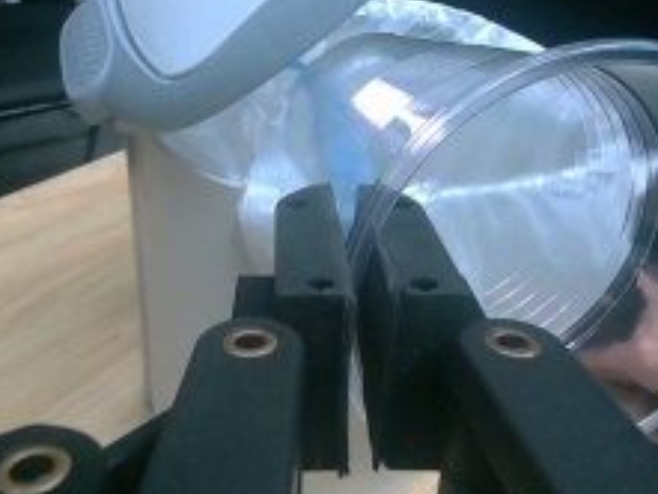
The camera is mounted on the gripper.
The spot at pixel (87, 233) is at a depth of 52.5 cm.
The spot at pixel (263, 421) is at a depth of 6.1 cm.
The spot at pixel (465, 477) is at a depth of 7.8 cm.
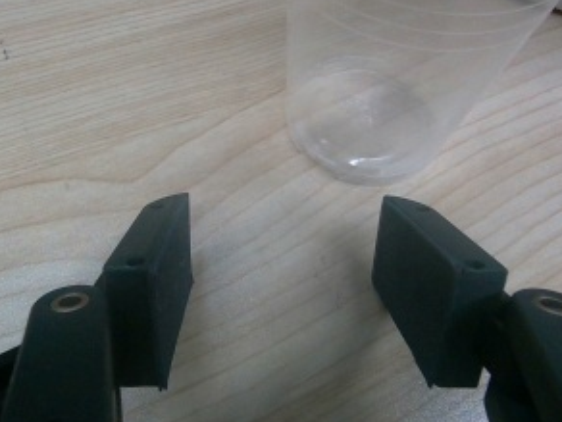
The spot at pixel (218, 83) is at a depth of 14.3 cm.
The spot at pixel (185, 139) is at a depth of 13.0 cm.
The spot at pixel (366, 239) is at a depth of 11.7 cm.
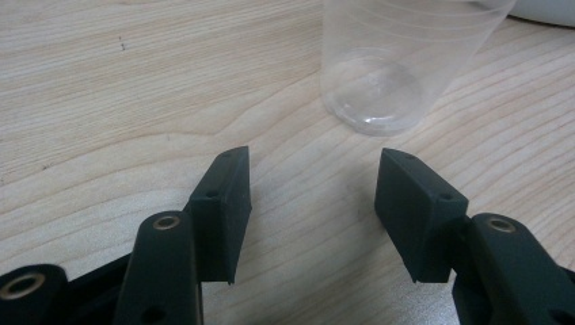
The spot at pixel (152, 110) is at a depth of 13.1 cm.
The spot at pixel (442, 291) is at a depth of 9.5 cm.
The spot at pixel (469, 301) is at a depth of 6.4 cm.
